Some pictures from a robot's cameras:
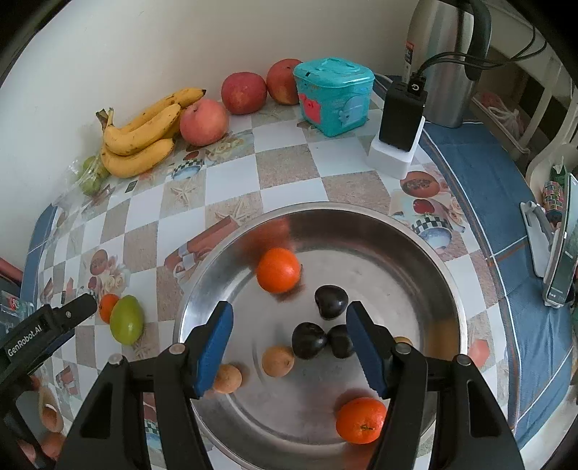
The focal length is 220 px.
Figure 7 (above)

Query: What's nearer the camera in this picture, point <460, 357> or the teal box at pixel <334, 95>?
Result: point <460, 357>
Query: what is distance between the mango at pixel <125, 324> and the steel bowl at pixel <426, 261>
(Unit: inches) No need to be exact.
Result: 11 inches
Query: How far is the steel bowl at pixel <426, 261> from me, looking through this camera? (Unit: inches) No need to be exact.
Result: 6 inches
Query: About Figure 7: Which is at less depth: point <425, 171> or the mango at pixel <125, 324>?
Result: the mango at pixel <125, 324>
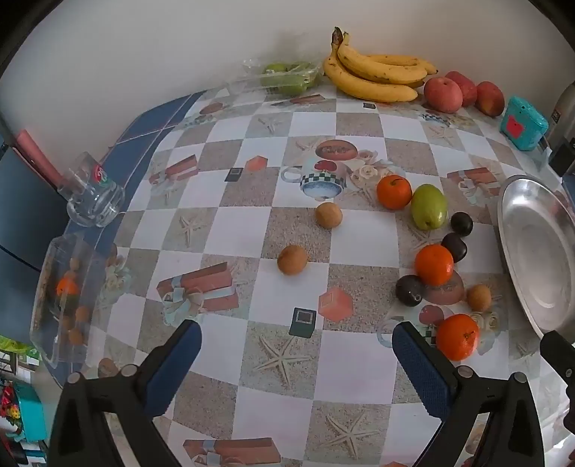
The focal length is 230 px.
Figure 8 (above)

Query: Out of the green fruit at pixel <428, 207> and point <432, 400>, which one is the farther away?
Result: the green fruit at pixel <428, 207>
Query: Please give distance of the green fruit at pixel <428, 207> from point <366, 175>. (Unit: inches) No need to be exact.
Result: 4 inches
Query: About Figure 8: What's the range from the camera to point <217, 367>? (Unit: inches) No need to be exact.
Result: 7 inches
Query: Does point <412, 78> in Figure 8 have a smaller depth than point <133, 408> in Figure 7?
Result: no
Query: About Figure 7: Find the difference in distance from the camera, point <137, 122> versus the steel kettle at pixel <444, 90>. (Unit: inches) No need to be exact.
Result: 2 inches
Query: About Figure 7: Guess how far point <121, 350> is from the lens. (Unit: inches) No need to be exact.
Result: 7 inches
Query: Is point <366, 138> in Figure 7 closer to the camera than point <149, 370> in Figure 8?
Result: no
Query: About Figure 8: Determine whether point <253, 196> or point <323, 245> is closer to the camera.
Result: point <323, 245>
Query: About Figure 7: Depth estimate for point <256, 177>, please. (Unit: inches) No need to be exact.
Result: 10 inches
